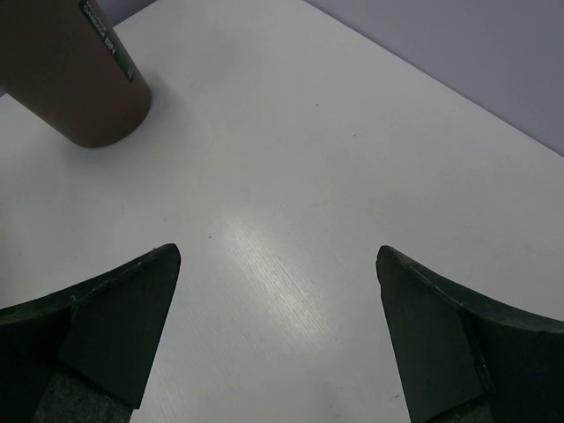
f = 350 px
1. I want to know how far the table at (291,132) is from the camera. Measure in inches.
19.2 in.
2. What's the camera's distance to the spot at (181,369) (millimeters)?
367 mm.
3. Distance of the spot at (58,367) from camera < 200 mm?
Yes.
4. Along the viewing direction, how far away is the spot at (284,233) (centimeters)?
41.8 cm.
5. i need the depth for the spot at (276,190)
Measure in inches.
17.7 in.
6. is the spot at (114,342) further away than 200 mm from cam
No.
